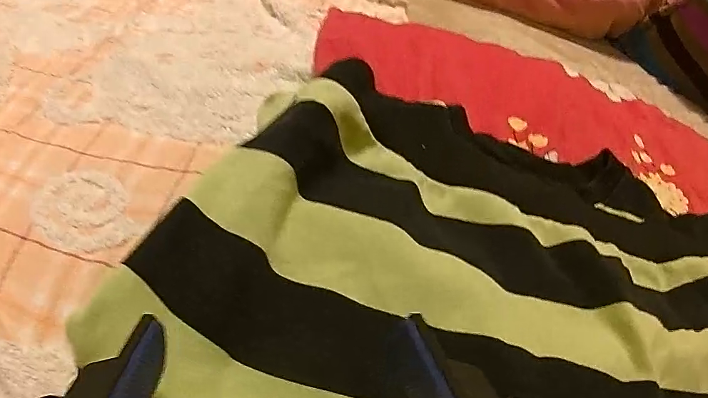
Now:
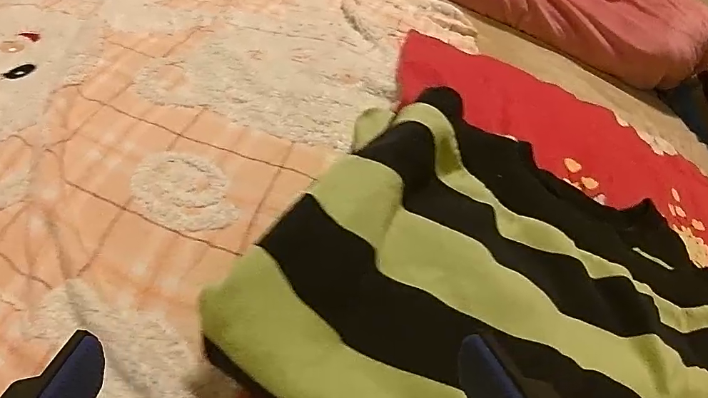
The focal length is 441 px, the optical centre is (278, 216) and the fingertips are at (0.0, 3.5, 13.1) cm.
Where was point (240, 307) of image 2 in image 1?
[107, 333]
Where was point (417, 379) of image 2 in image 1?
[322, 395]
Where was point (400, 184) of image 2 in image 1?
[289, 172]
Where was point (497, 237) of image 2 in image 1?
[424, 216]
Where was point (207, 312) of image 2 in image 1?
[75, 342]
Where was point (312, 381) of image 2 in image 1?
out of view
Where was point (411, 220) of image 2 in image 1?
[312, 211]
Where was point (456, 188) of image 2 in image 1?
[370, 167]
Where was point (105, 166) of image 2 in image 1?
[9, 197]
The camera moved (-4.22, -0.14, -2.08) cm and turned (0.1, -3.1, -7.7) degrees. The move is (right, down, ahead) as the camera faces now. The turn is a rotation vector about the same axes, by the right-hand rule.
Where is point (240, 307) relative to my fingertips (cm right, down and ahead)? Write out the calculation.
Same point in image 1: (107, 333)
Lens distortion: too large to triangulate
Estimated depth ~ 16.4 cm
Right of the camera = (x - centre x) * depth / focal length = (240 - 278) * 16.4 / 441 = -1.4 cm
Down from the camera = (y - centre y) * depth / focal length = (307 - 216) * 16.4 / 441 = 3.4 cm
Offset = (right, down, depth) - fingertips = (-1.4, 3.4, 16.4) - (0.0, 3.5, 13.1) = (-1.4, -0.1, 3.3) cm
Would closing now pinch that exact spot? no
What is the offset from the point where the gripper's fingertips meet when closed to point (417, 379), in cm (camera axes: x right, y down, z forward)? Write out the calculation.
Same point in image 1: (322, 395)
Lens distortion: too large to triangulate
Estimated depth ~ 16.7 cm
Right of the camera ~ 5.7 cm
Down from the camera ~ 6.8 cm
Offset = (right, down, depth) - fingertips = (5.7, 6.8, 16.7) - (0.0, 3.5, 13.1) = (5.7, 3.3, 3.6) cm
Would closing now pinch that exact spot? no
